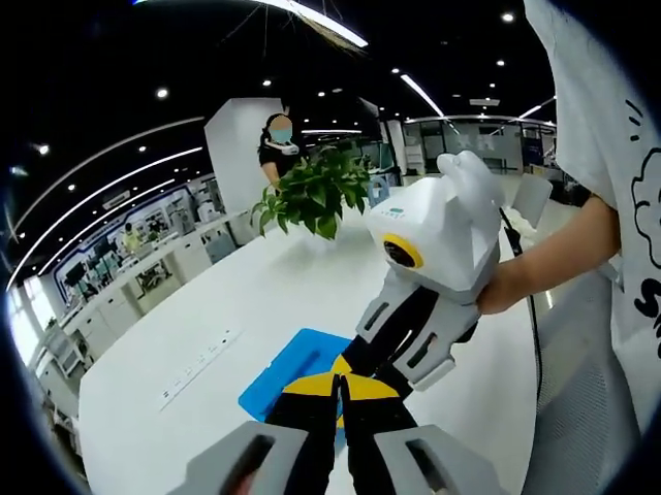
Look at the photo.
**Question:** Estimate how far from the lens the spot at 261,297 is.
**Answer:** Its depth is about 22.6 inches.

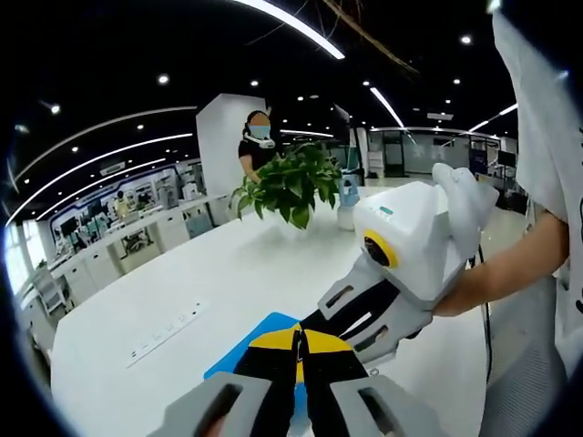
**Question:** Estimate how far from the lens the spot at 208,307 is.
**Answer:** Its depth is about 16.0 inches.

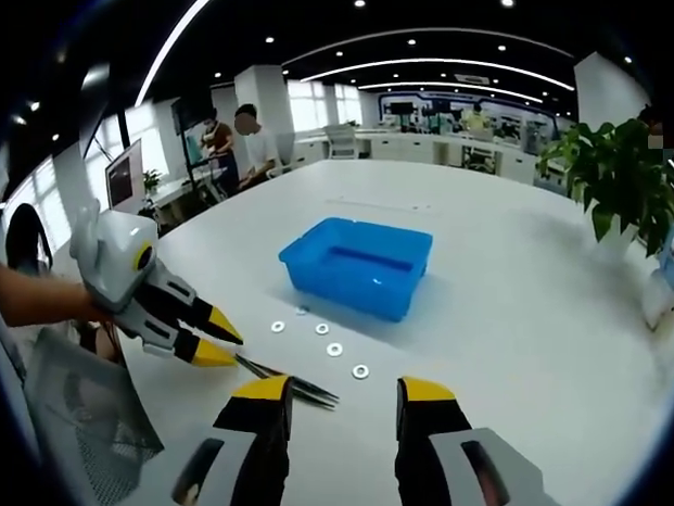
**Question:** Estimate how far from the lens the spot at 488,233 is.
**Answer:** Its depth is about 14.8 inches.

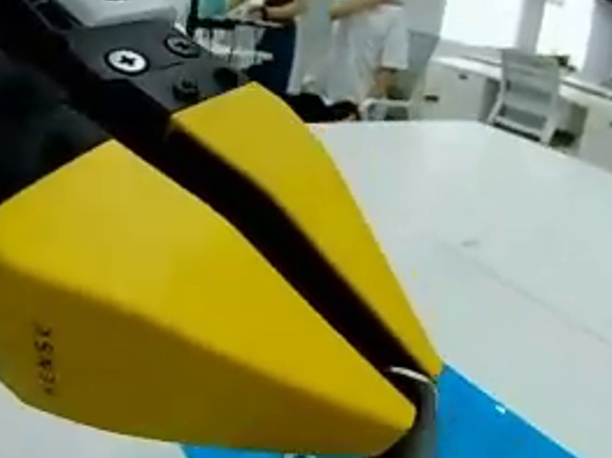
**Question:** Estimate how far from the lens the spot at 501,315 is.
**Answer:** Its depth is about 13.9 inches.

